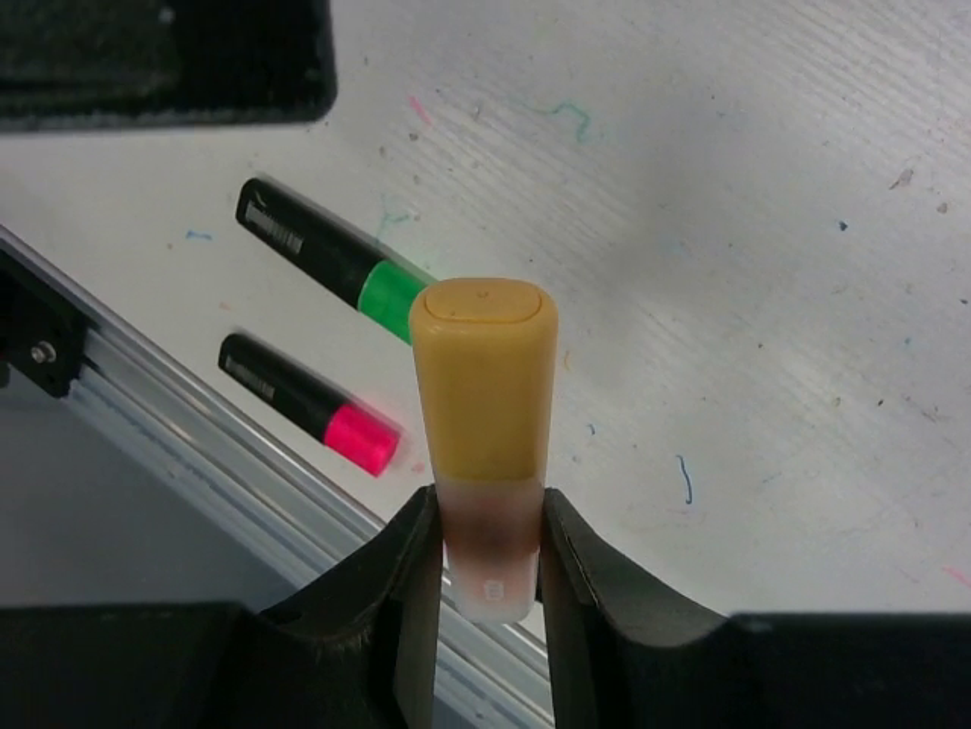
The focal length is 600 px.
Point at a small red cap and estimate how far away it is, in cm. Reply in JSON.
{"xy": [355, 433], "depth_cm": 29.3}
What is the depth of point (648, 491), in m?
0.26
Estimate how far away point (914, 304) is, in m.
0.20
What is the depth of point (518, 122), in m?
0.22
